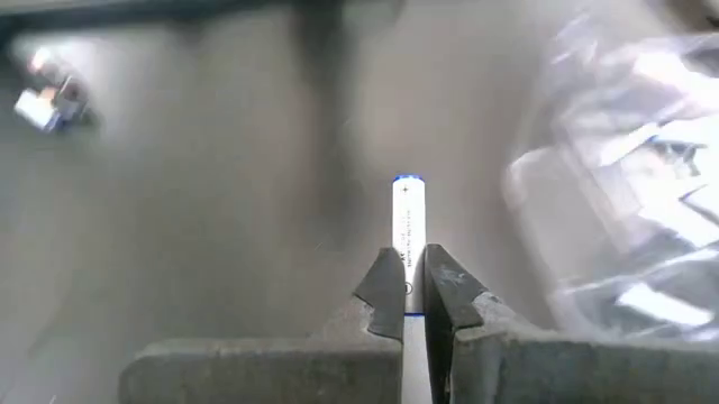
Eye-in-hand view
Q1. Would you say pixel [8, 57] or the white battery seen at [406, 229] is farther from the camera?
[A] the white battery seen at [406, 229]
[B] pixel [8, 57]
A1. [B] pixel [8, 57]

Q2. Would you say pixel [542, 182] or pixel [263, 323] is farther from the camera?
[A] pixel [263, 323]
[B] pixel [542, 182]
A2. [B] pixel [542, 182]

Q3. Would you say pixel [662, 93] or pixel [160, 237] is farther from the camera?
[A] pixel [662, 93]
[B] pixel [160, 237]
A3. [A] pixel [662, 93]

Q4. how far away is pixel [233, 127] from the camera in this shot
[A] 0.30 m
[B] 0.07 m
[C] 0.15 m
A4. [A] 0.30 m

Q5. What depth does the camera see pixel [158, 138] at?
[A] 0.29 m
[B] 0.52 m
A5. [A] 0.29 m

